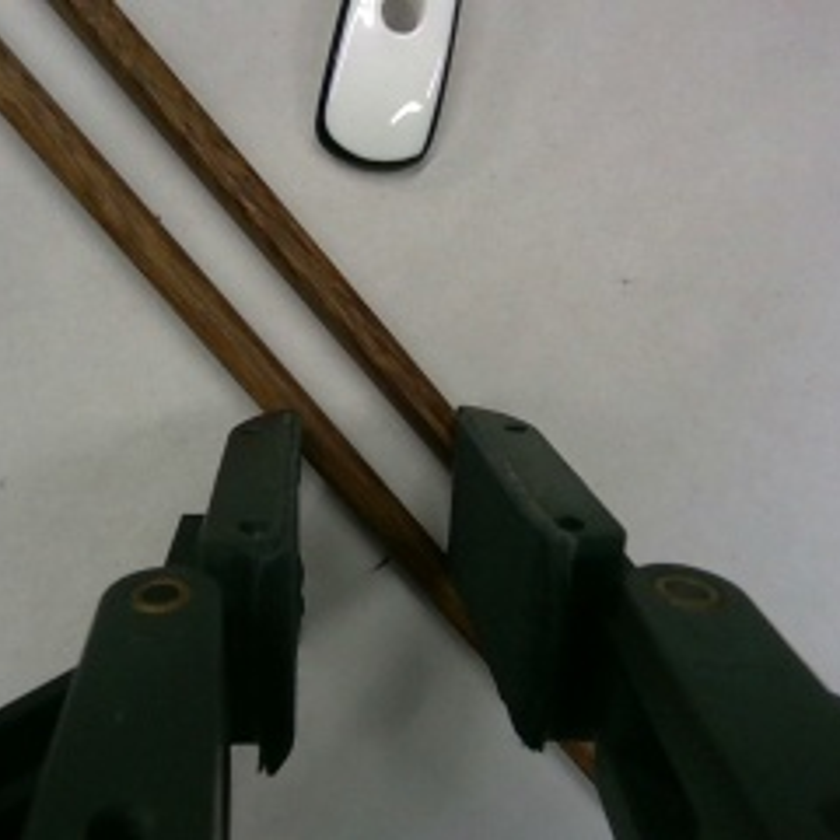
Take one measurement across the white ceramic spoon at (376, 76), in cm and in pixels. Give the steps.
True size: about 1.7 cm
Edges: (330, 67), (443, 89)
Size in pixels = sqrt((443 - 330)^2 + (89 - 67)^2) = 115 px
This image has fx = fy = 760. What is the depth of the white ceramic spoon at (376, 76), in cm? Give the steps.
Depth = focal length * true size / size in pixels = 760 * 1.7 / 115 = 11.2 cm
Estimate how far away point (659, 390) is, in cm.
11.8
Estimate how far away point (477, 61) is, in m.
0.118
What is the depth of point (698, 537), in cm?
11.7
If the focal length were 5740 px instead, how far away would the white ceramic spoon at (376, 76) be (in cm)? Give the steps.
Depth = focal length * true size / size in pixels = 5740 * 1.7 / 115 = 84.9 cm
